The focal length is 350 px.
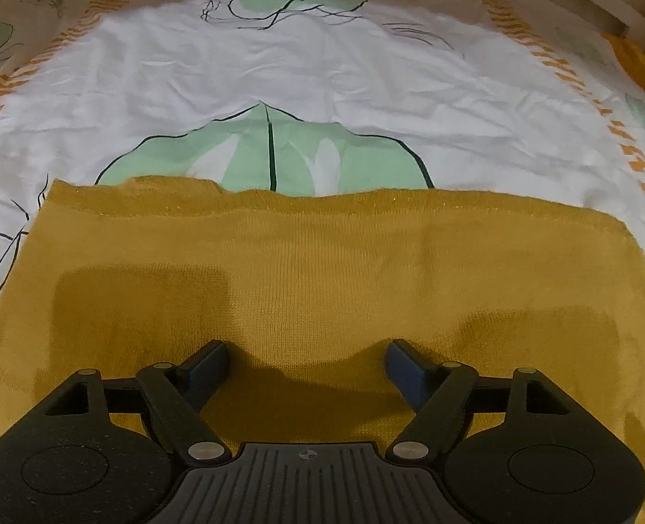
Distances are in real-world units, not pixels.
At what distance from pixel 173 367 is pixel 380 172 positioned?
0.467 ft

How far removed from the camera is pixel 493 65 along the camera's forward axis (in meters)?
0.32

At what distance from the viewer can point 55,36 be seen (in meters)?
0.37

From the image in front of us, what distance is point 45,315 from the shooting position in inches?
4.89

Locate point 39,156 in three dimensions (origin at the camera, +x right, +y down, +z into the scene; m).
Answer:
(-0.228, -0.089, 0.201)

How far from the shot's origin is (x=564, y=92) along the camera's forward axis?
29.3cm

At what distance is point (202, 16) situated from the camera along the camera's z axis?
1.241 ft

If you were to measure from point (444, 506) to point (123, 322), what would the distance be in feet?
0.45

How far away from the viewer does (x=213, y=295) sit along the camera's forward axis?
0.14 m

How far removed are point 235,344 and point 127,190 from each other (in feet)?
0.38

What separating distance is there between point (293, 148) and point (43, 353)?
17.1 cm

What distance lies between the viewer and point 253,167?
0.19 meters

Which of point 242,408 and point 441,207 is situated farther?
point 441,207

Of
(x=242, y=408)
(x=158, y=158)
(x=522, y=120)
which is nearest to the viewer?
(x=242, y=408)

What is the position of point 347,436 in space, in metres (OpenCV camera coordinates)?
(0.010, 0.065, 0.118)

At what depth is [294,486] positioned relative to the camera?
0.05m

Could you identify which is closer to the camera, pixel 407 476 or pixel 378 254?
pixel 407 476

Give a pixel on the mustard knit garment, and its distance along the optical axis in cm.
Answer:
[311, 275], 14.9 cm
